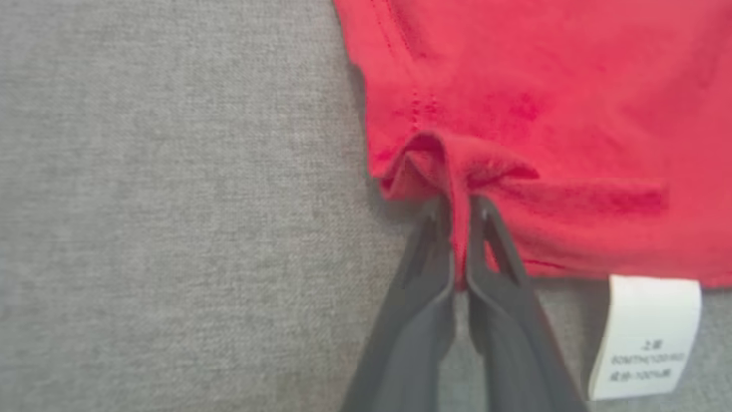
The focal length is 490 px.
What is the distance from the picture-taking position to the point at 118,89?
14.0 centimetres

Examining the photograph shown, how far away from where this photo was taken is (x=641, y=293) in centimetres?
11.1

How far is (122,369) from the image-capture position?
0.370 ft

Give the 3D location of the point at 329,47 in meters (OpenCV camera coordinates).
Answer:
(-0.011, -0.048, 0.152)

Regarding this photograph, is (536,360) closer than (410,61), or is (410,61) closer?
(536,360)

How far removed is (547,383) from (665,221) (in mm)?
96

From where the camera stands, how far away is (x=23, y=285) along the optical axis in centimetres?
11.8

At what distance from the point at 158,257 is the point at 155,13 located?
0.246 feet

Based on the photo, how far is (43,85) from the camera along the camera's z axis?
13.8cm

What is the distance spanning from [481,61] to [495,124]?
0.024m

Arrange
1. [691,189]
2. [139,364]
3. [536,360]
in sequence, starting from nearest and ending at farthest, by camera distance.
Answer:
[536,360]
[139,364]
[691,189]

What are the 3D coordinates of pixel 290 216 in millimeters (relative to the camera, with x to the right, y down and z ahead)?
(-18, 3, 128)

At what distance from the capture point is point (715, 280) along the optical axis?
0.127 meters

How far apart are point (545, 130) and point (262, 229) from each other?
0.083 meters

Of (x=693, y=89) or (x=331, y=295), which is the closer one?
(x=331, y=295)

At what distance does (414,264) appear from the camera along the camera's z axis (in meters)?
0.086

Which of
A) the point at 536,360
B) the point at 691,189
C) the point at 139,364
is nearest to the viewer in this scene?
the point at 536,360

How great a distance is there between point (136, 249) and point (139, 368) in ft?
0.085

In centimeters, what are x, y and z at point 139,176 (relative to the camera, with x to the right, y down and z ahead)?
(-5.3, -0.7, 12.9)

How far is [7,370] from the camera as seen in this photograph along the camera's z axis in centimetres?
11.1

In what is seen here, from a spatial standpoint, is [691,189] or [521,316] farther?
[691,189]

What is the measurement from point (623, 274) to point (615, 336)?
21 mm

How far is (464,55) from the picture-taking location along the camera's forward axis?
0.147 meters
